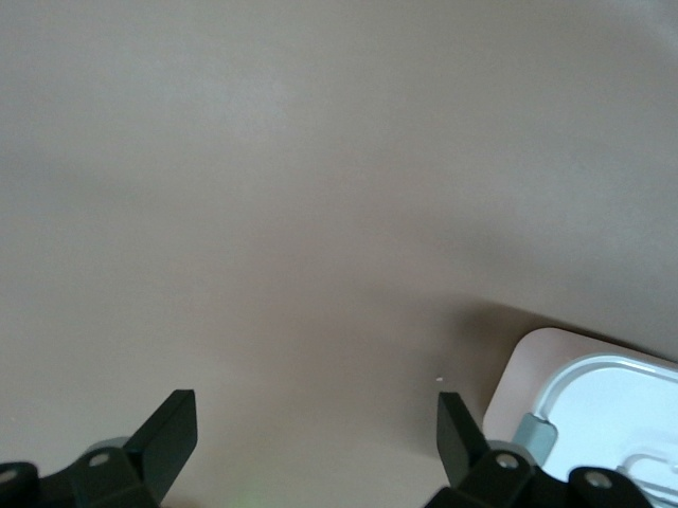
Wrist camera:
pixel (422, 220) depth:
0.527 m
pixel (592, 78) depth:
0.482 m
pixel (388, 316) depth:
0.560 m
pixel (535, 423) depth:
0.417 m
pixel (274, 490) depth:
0.632 m
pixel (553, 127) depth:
0.496 m
